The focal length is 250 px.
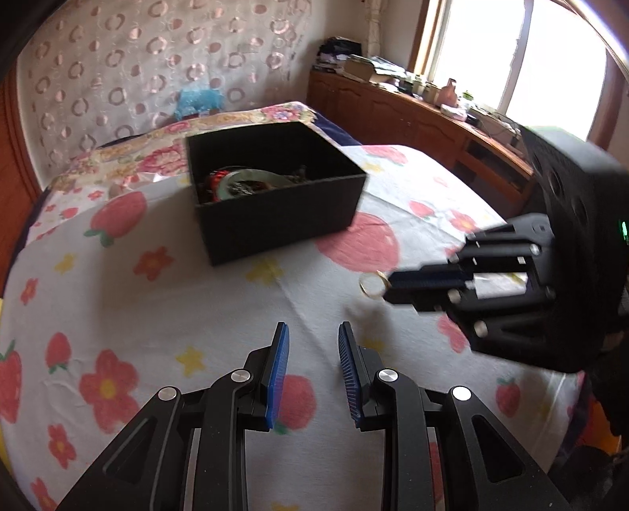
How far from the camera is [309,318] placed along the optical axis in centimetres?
15.5

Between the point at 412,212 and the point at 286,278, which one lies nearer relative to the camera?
the point at 286,278

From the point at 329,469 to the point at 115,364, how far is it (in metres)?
0.145

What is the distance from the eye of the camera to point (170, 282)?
15.6 cm

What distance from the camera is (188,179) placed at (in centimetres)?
24.2

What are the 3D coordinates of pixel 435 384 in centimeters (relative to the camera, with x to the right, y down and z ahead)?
(8.1, 8.5, 13.2)

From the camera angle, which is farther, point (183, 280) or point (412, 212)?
point (412, 212)

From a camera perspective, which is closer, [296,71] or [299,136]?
[299,136]

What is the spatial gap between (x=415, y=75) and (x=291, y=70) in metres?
1.002

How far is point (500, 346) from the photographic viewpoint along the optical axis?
87 mm

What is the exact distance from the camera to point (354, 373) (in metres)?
0.080

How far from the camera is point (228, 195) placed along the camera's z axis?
0.173 m

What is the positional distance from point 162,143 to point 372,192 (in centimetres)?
108.1

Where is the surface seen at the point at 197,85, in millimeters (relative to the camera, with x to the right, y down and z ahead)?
(-888, -1310, 1376)

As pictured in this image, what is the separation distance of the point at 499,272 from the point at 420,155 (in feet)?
1.064

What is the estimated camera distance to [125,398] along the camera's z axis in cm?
9.6

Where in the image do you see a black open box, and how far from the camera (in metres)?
(275, 205), 0.156 metres

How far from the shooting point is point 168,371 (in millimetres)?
115

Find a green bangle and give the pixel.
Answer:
(251, 175)
